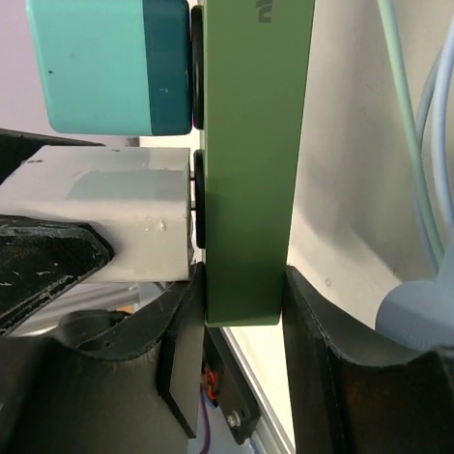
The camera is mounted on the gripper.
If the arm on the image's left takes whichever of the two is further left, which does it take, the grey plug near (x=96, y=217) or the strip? the grey plug
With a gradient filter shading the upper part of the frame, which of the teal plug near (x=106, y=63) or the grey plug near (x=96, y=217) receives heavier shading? the teal plug
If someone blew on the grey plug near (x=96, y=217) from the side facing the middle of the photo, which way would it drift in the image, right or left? left
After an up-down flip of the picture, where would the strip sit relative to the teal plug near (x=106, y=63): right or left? right
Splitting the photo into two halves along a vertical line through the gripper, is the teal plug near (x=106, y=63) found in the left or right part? left
